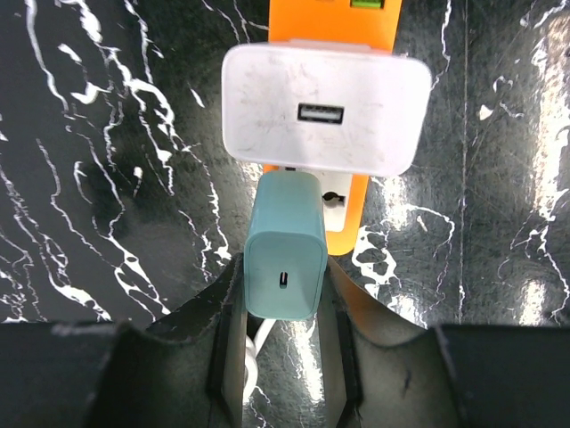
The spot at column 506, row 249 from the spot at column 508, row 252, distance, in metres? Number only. 0.003
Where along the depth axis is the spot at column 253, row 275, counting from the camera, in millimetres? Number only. 117
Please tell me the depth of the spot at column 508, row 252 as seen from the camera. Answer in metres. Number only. 0.200
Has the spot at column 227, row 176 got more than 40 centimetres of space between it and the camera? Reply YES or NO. NO
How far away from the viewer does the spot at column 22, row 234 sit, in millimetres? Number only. 238
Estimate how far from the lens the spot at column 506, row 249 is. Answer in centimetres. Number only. 20.0
